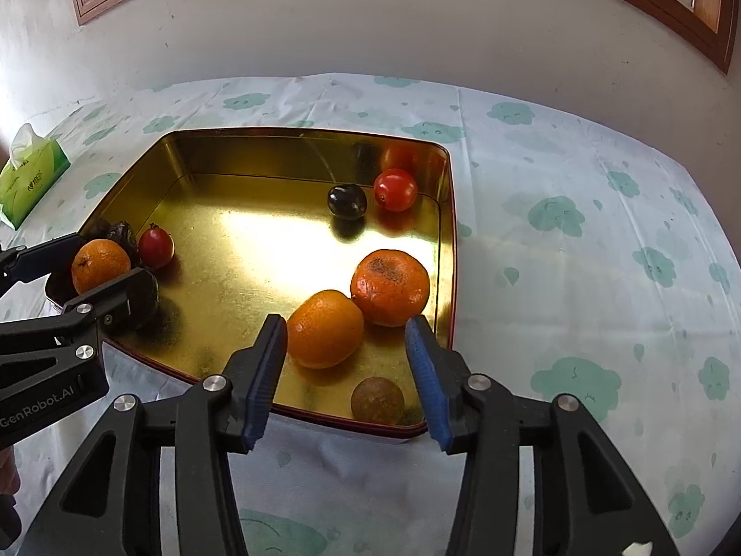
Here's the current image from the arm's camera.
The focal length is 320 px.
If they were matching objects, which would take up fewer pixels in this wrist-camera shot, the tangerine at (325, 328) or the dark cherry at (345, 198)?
The dark cherry
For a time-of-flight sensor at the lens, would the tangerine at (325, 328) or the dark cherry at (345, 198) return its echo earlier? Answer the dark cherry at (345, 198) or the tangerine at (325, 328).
The tangerine
